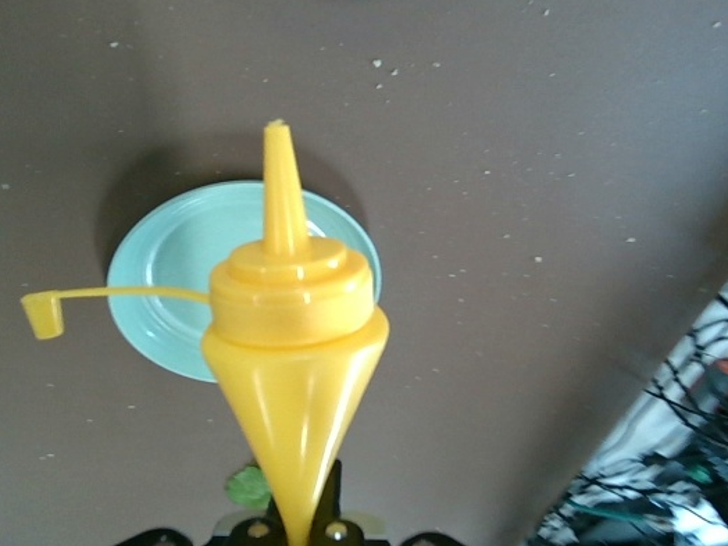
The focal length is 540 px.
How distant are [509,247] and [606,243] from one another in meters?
0.095

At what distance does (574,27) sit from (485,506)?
0.691 metres

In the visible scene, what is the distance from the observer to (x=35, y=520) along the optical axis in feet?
1.889

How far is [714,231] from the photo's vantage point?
1.650ft

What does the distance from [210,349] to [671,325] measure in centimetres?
60.2

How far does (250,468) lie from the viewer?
1.955ft

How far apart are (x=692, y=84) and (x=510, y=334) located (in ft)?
0.850

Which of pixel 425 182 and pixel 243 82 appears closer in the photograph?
pixel 243 82

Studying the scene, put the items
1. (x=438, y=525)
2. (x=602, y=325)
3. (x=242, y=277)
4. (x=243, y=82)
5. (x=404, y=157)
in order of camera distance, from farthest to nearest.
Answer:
1. (x=438, y=525)
2. (x=602, y=325)
3. (x=404, y=157)
4. (x=243, y=82)
5. (x=242, y=277)

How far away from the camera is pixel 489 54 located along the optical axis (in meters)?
0.346

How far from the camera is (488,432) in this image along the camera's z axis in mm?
660

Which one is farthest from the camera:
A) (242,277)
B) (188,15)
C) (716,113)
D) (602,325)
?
(602,325)

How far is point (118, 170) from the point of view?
13.31 inches

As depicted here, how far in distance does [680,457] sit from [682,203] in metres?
0.517

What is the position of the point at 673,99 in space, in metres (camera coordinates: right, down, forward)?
(0.224, -0.126, 0.398)

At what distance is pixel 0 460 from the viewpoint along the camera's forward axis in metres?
0.498

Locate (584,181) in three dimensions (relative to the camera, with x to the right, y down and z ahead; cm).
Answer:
(17.3, -7.2, 42.9)

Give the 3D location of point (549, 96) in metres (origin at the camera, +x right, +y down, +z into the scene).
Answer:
(0.126, -0.120, 0.374)

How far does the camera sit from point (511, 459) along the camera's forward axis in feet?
2.360

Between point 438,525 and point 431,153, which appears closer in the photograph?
point 431,153

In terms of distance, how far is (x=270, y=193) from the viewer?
12.0 centimetres

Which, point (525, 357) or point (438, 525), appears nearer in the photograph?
point (525, 357)

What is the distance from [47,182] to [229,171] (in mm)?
113
